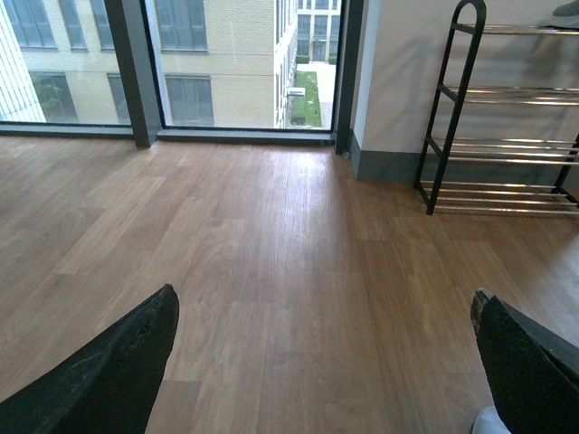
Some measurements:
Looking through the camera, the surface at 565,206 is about one hundred twelve centimetres away.
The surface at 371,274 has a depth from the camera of eighty-five centimetres.
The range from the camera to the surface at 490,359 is nine centimetres.
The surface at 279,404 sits fifty-eight centimetres from the camera.
